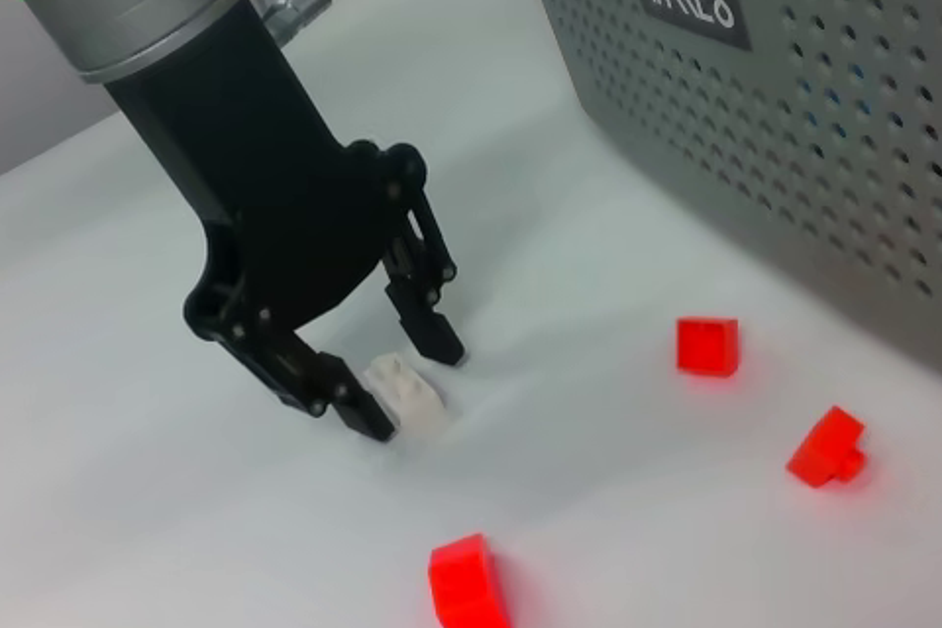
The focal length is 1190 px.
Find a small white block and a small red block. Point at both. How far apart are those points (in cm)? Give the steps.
Small white block: pixel (401, 389), depth ~ 41.5 cm
Small red block: pixel (707, 340), depth ~ 36.1 cm
Offset across the image ~ 9.4 cm
Depth offset = 41.5 - 36.1 = 5.4 cm
Total distance = sqrt(offset across the image**2 + depth offset**2) = sqrt(9.4**2 + 5.4**2) = 10.8 cm
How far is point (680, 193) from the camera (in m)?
0.42
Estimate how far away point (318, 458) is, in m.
0.40
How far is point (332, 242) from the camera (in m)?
0.34
